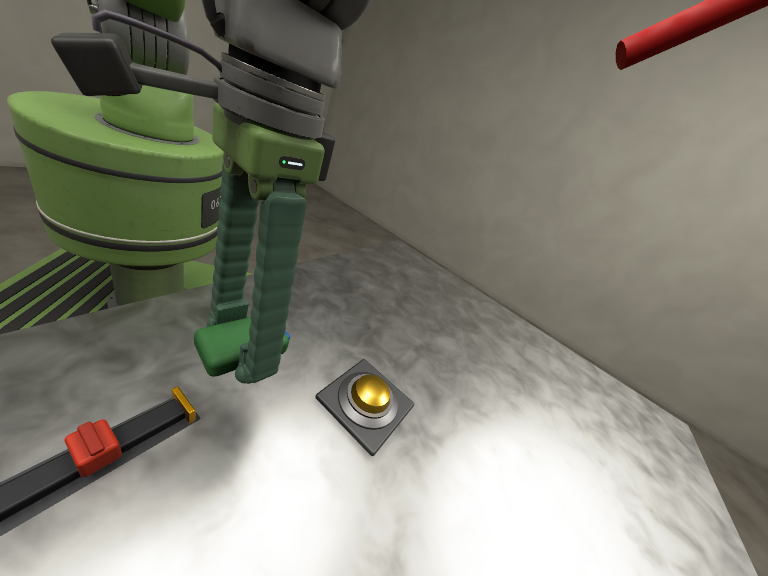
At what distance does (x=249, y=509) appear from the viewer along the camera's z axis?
11.57 inches

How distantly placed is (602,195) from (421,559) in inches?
115.53

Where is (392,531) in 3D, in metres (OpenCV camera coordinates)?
(0.010, 0.282, 0.323)

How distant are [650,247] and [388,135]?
109.22 inches

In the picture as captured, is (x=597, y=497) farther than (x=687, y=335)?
No

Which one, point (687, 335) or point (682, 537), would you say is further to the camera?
point (687, 335)

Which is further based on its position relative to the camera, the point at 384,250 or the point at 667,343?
the point at 667,343

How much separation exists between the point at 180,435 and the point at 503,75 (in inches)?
130.23

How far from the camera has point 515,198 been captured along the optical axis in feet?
8.930

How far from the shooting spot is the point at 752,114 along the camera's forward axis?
182.9 centimetres

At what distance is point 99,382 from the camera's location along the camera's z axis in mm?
339

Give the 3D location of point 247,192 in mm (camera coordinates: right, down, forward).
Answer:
(-117, -82, 239)

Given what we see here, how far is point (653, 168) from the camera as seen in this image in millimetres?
2146

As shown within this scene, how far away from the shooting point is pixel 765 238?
76.07 inches

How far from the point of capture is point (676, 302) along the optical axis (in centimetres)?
227.1

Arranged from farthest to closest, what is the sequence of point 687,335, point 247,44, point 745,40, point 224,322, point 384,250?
1. point 687,335
2. point 745,40
3. point 384,250
4. point 224,322
5. point 247,44

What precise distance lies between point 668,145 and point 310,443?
306.6cm

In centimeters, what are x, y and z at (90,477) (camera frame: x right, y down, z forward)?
(-28.6, 18.5, 27.1)

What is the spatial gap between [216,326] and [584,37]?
3240mm

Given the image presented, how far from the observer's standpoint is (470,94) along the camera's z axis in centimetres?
270.5

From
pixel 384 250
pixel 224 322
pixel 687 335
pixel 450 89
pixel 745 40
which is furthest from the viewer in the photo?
pixel 450 89

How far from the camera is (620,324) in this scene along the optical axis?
2.517 m

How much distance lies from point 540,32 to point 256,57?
322.8cm
